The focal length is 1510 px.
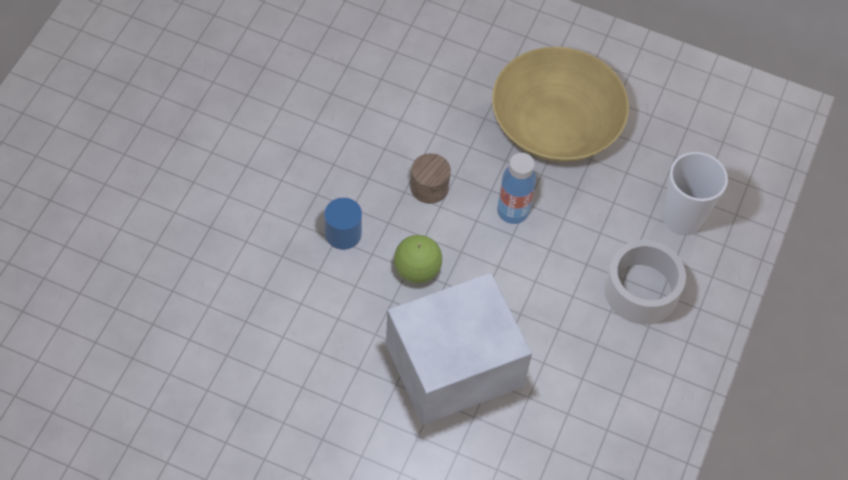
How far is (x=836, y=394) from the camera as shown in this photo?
2.85 metres

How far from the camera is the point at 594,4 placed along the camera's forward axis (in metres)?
3.30

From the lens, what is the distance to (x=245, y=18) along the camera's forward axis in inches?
81.83

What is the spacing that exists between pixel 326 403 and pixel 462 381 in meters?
0.18

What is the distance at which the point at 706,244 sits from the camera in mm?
1931

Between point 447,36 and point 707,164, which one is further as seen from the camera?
point 447,36

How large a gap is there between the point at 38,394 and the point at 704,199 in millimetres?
835

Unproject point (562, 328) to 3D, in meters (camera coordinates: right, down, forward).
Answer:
(0.171, 0.109, 1.861)

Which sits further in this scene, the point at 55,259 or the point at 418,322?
the point at 55,259

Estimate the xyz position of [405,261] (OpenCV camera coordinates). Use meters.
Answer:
(-0.023, 0.026, 1.844)

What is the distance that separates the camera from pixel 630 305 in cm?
183.8

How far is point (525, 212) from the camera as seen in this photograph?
75.45 inches

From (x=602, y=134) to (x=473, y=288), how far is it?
0.34 metres

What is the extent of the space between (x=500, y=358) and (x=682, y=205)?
322 mm

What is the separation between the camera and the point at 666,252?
1.87 meters

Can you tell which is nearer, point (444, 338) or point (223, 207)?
point (444, 338)

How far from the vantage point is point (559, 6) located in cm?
211.5
